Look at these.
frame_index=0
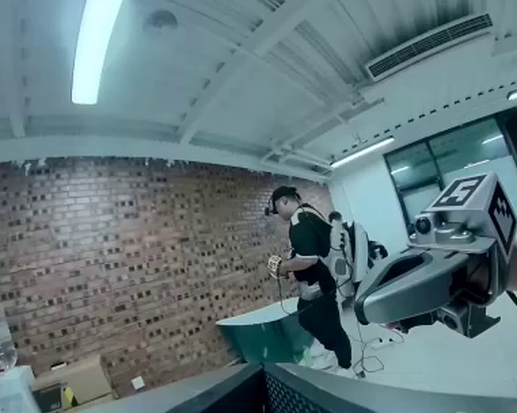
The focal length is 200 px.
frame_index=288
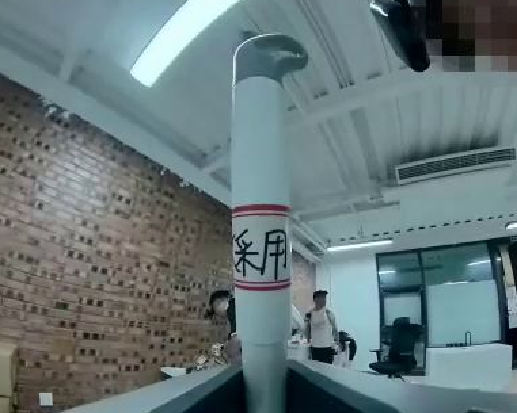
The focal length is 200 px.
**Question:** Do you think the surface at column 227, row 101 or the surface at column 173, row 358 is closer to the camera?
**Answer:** the surface at column 173, row 358

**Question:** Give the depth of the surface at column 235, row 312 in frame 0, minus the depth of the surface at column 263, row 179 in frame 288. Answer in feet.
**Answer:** 6.2 feet

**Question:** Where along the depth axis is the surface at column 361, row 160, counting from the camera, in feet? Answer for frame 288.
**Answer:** 7.1 feet

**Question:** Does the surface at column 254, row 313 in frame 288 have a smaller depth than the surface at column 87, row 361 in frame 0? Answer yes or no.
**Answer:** yes

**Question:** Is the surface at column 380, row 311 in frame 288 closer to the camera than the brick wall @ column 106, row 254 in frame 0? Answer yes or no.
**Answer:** no

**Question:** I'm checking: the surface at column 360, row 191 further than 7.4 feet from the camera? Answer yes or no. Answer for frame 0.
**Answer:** yes

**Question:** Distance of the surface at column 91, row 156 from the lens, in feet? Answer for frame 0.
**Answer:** 5.3 feet

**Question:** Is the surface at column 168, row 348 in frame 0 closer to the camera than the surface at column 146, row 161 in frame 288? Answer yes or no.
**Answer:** yes

